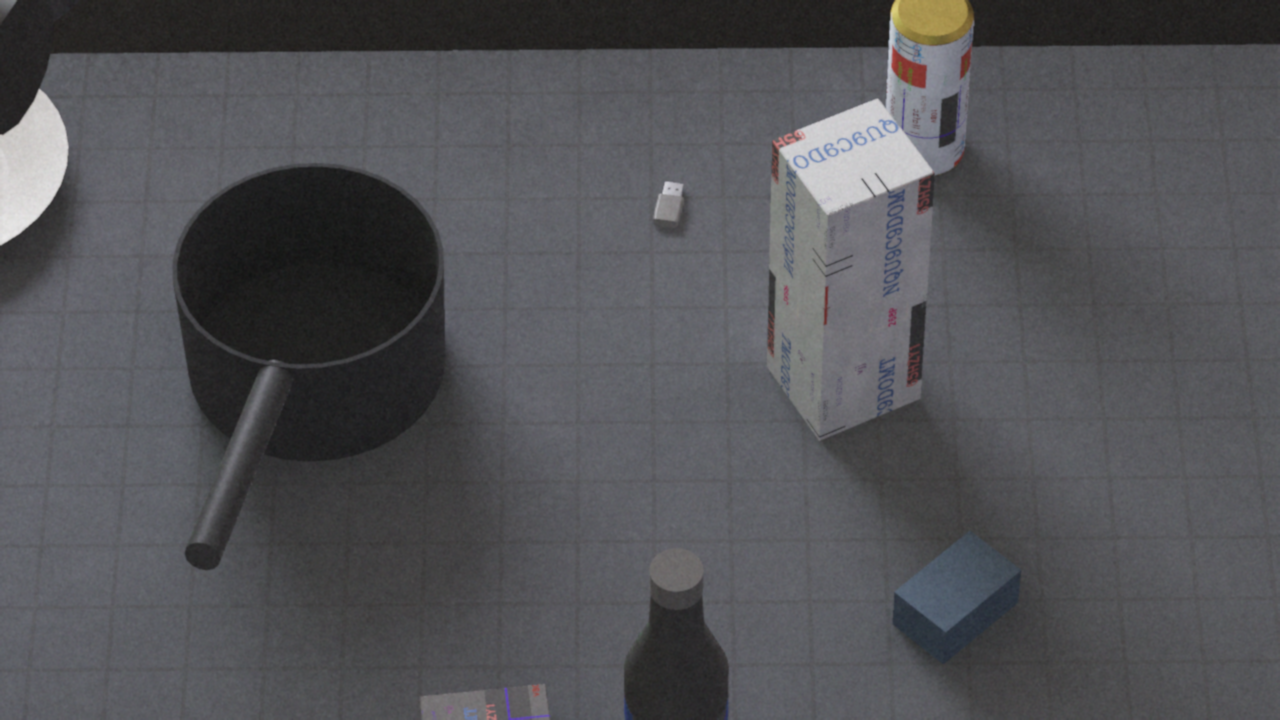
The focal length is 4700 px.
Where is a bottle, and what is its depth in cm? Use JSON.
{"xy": [676, 649], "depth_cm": 264.0}
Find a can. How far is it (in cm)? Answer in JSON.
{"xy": [931, 76], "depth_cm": 302.7}
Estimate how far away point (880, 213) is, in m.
2.822
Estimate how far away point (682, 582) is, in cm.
260.3
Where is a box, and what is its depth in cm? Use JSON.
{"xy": [848, 268], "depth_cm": 284.6}
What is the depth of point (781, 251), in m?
2.896
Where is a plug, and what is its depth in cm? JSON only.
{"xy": [669, 206], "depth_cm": 308.1}
